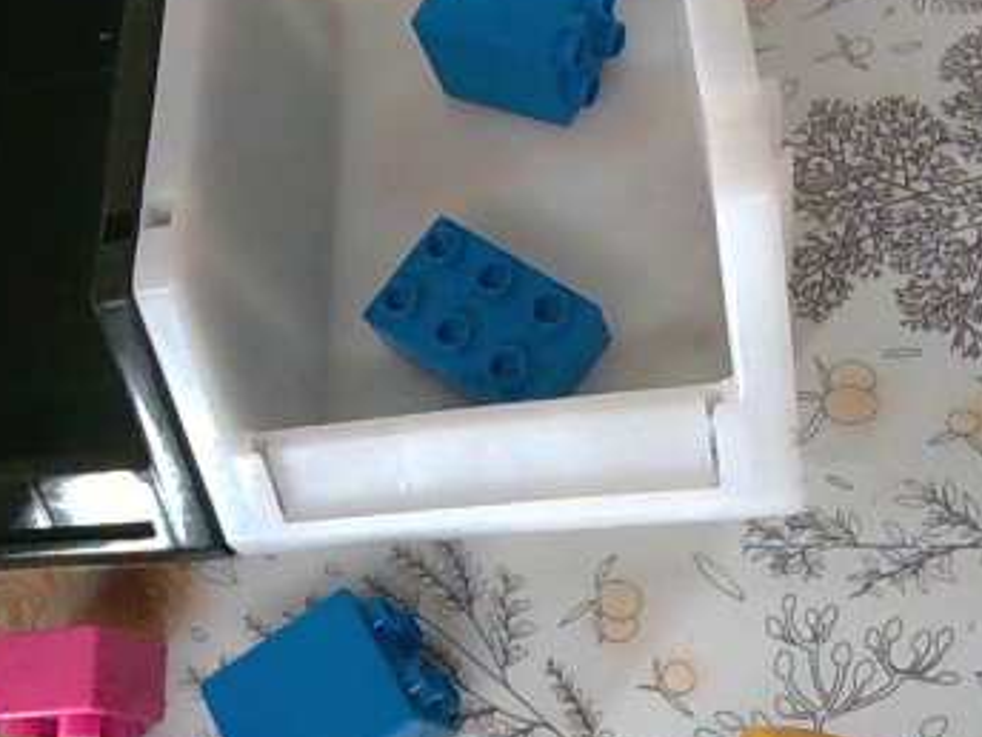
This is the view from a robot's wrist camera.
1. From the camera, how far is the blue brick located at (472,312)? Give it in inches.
Roughly 10.2 in
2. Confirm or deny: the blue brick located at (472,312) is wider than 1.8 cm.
Yes
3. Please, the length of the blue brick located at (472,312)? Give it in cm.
Roughly 5.0 cm
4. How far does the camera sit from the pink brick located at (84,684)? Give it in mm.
Roughly 246 mm
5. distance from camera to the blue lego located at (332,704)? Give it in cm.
Roughly 22.5 cm
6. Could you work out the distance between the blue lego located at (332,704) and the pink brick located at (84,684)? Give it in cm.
Roughly 6.0 cm
